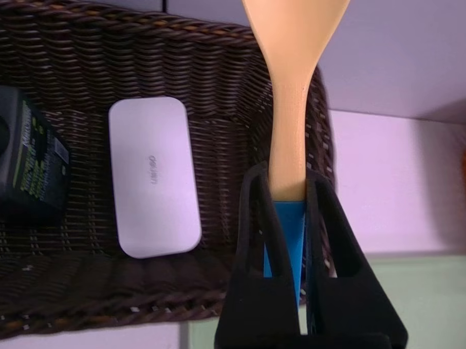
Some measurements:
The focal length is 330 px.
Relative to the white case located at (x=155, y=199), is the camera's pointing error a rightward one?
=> Yes.
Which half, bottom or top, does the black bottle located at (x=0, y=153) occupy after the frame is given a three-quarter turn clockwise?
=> Bottom.
